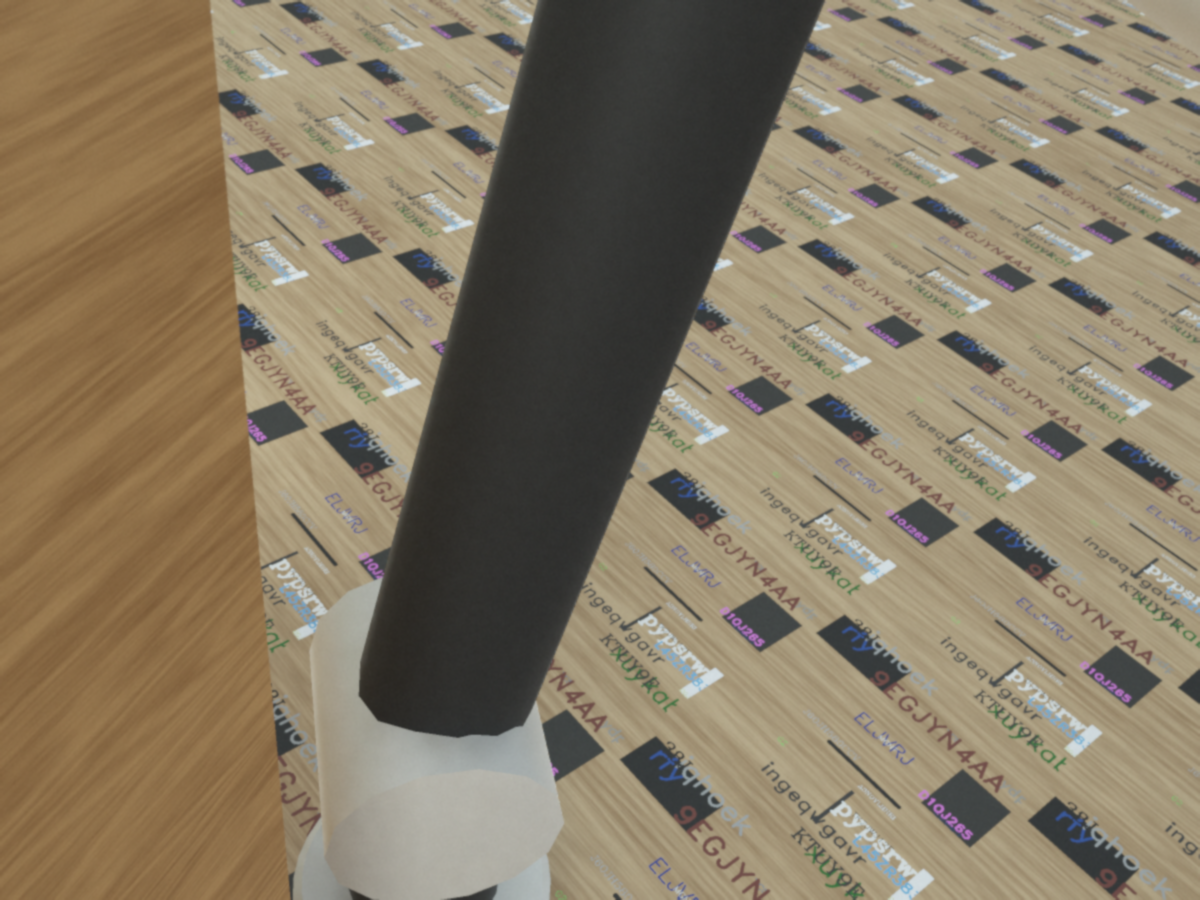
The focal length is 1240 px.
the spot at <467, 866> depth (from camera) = 481 millimetres
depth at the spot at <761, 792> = 667 millimetres
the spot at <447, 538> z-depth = 395 millimetres
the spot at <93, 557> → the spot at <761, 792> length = 519 millimetres
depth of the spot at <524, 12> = 1407 millimetres
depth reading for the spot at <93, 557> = 206 millimetres
